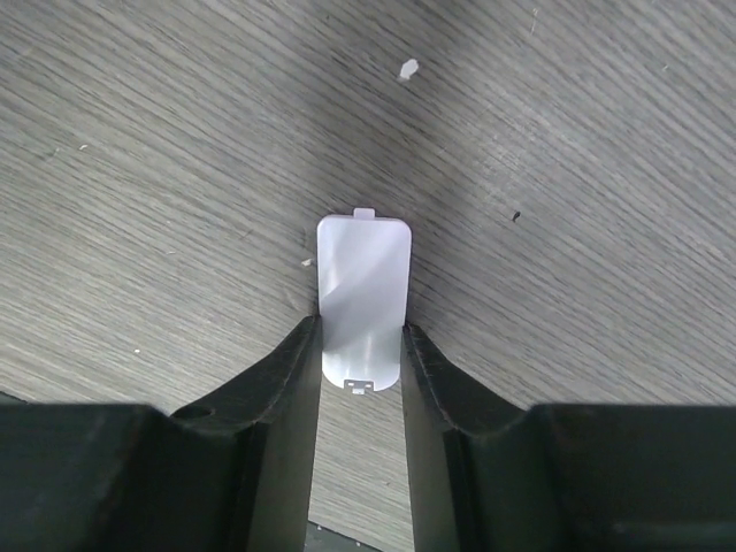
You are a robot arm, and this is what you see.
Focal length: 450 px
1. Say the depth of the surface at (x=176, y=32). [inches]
about 4.2 in
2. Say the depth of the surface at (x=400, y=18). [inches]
about 4.0 in
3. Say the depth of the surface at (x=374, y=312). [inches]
about 5.5 in
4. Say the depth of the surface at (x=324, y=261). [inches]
about 5.2 in
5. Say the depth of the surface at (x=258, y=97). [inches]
about 4.5 in
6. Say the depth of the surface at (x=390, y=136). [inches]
about 4.6 in
